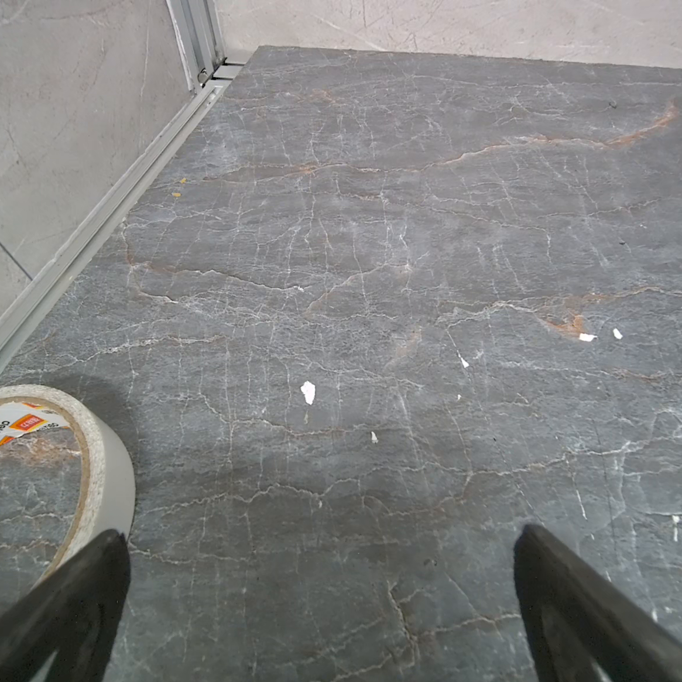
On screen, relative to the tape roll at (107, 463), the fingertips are lower.
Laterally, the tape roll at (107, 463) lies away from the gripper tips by 7.4 cm to the left.
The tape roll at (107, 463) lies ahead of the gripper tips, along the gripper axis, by 4.4 cm.
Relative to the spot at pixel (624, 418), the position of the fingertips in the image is lower.
